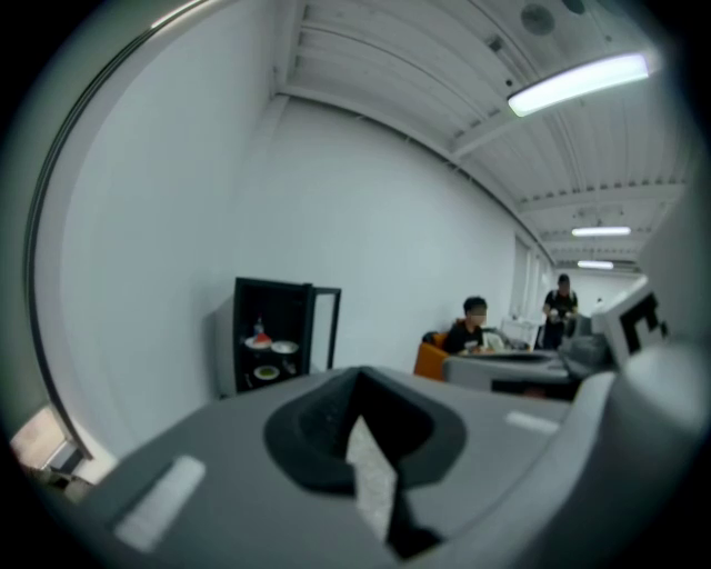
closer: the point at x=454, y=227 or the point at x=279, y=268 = the point at x=279, y=268
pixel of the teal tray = teal tray not visible
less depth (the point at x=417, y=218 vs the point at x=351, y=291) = the point at x=351, y=291
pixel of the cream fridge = cream fridge not found
